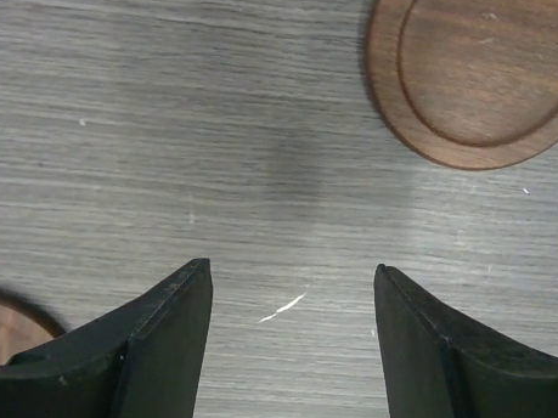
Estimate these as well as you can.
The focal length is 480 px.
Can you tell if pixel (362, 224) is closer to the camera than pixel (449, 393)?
No.

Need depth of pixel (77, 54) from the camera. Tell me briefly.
Estimated at 17.9 centimetres.

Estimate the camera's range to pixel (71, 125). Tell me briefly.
Around 18.7 centimetres.

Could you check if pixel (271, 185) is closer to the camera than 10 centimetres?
No.

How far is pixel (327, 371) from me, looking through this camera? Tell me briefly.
Looks like 21.8 centimetres.

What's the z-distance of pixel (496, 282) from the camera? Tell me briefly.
Roughly 20.2 centimetres.

